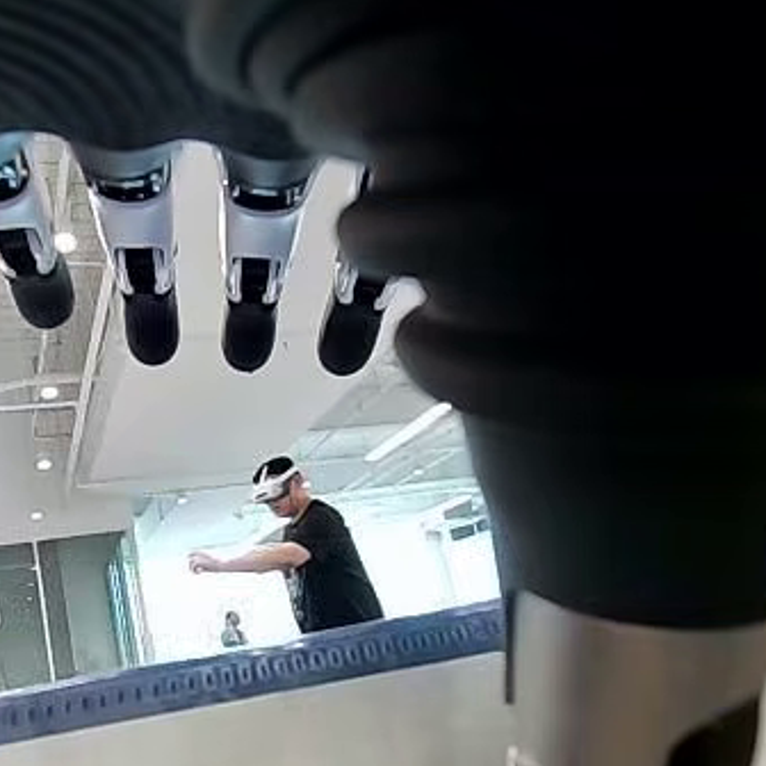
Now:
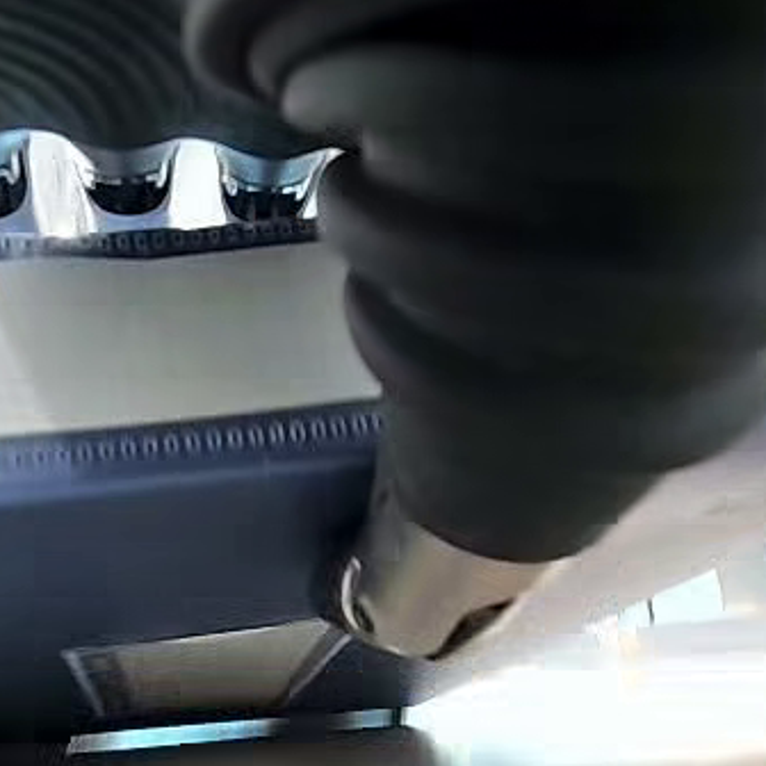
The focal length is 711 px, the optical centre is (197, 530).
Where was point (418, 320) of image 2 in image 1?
on the gripper
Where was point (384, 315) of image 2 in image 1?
on the gripper
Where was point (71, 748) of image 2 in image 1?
out of view
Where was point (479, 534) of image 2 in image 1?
on the gripper
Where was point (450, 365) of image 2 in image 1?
on the gripper
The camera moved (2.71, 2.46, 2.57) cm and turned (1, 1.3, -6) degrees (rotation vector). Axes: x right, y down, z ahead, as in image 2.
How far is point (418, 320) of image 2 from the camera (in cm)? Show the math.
Same point in image 1: it moves with the camera, so can't triangulate
Estimated depth ≈ 6.2 cm
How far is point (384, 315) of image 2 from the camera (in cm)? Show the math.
Same point in image 1: it moves with the camera, so can't triangulate
Estimated depth ≈ 6.5 cm
